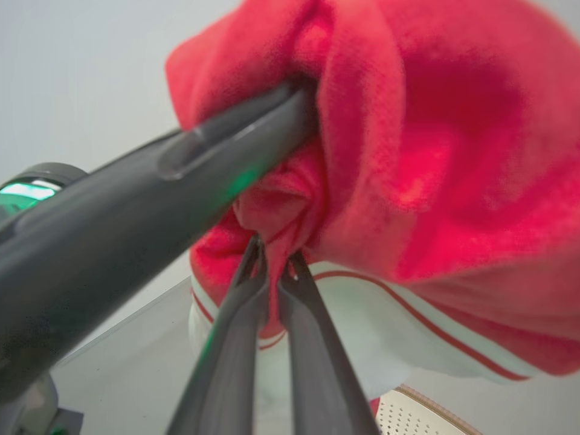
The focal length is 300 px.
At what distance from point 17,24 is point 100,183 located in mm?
594

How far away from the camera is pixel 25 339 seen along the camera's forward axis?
0.060 metres

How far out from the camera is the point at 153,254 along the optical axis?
2.62 inches

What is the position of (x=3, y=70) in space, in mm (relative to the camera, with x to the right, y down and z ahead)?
(-454, -235, 413)

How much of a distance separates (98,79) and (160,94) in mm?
115

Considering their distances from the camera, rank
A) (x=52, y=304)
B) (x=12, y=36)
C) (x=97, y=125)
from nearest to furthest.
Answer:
(x=52, y=304) < (x=12, y=36) < (x=97, y=125)

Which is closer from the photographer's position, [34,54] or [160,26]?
[34,54]

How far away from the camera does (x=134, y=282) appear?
6.6 centimetres

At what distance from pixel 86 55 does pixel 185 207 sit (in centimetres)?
59.5

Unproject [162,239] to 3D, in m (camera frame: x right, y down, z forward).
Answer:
(-0.030, 0.005, 0.066)

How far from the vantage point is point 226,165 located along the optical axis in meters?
0.065

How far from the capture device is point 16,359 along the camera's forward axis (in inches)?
2.37

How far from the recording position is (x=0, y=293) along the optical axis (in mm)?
55

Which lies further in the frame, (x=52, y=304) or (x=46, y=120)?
(x=46, y=120)

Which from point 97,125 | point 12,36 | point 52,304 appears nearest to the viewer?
point 52,304

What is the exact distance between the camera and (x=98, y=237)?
6.0cm

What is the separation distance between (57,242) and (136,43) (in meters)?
0.615

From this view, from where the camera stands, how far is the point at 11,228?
0.056 meters

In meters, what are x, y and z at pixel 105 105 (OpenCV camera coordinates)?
(-0.346, -0.211, 0.521)

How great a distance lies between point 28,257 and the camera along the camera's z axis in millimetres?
56

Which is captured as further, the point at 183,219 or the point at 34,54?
the point at 34,54

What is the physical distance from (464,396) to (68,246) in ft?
2.165

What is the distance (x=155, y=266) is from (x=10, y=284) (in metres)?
0.029
